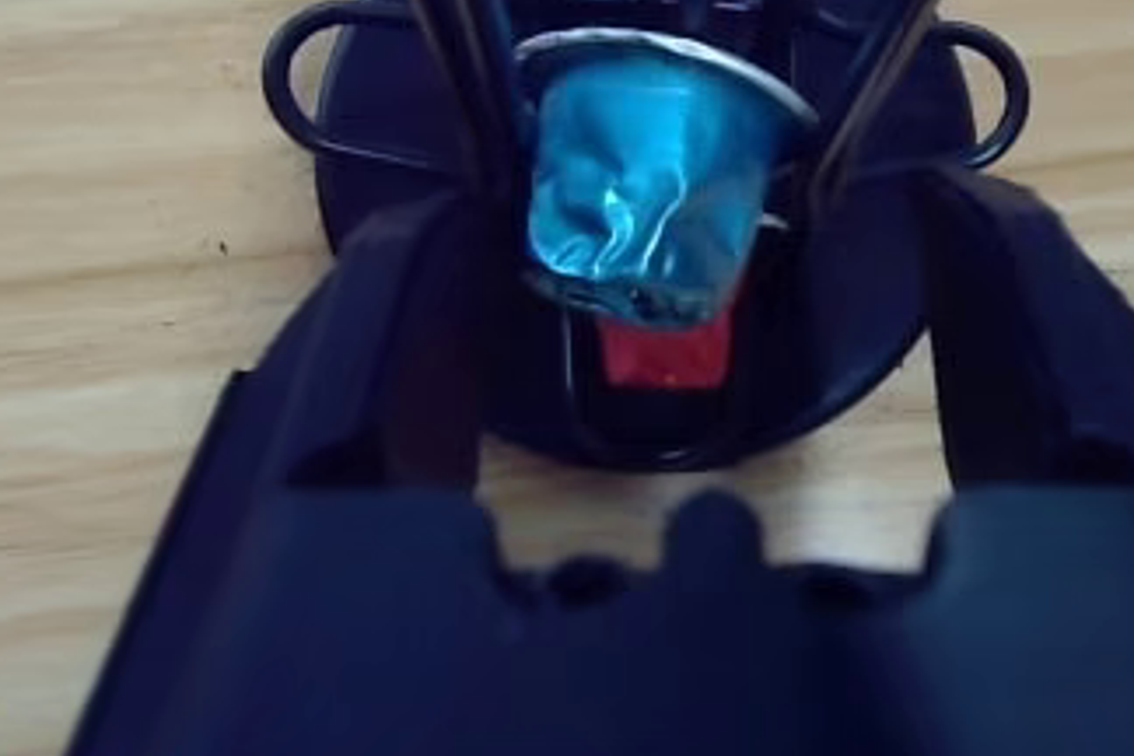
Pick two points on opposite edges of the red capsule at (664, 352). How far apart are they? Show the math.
Physical size ≈ 1.7 cm
Edges: (604, 362), (729, 343)
Apparent size = √((729 − 604)² + (362 − 343)²) = 126 px
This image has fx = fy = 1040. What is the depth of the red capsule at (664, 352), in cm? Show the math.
Distance from the camera = focal length × physical size ÷ apparent size = 1040 × 1.7 ÷ 126 = 14.0 cm
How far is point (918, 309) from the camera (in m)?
0.17
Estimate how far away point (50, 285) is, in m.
0.17
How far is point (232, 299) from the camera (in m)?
0.17
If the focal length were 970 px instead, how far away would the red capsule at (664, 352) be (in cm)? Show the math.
Distance from the camera = focal length × physical size ÷ apparent size = 970 × 1.7 ÷ 126 = 13.1 cm
